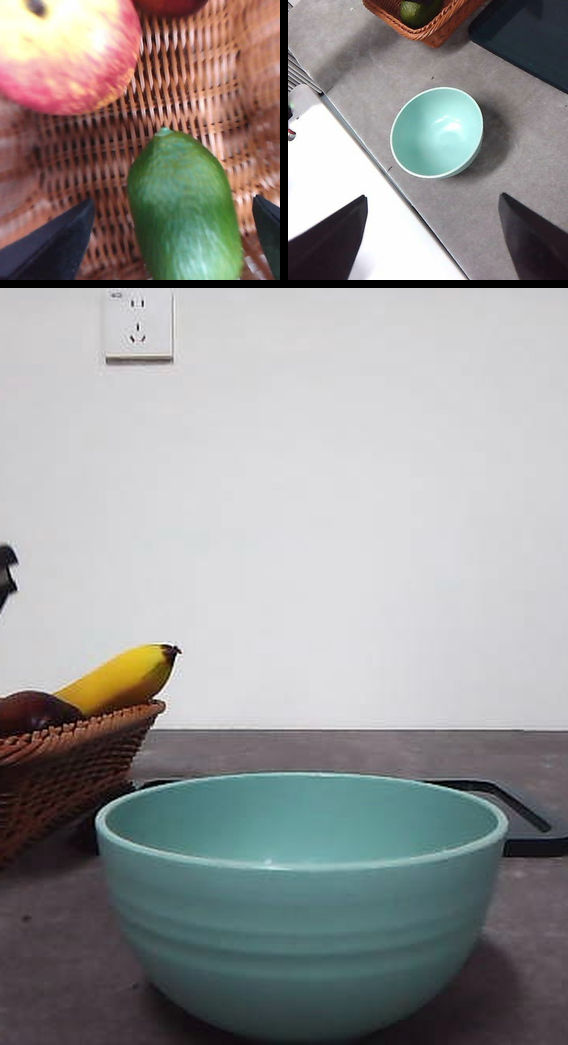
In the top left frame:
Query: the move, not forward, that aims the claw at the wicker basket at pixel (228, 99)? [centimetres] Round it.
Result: right: 3 / up: 4
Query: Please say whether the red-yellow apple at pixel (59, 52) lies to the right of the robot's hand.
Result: no
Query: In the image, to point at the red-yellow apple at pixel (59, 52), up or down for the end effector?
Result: up
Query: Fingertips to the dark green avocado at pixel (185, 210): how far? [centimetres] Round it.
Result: 1
